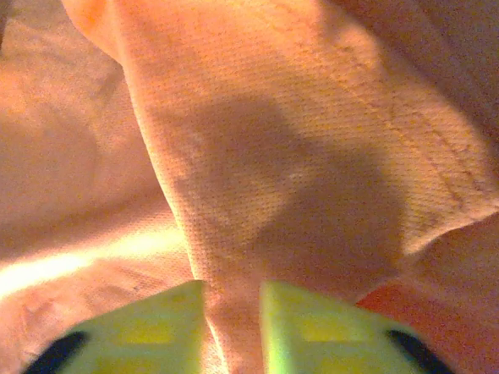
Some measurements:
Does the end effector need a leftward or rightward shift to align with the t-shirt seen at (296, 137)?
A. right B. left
A
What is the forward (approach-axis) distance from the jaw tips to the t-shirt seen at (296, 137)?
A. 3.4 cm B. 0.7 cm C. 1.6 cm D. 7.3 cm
A
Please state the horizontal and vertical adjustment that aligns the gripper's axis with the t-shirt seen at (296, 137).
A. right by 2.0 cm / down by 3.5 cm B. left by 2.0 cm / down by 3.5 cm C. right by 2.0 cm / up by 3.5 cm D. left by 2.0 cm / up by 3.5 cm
C
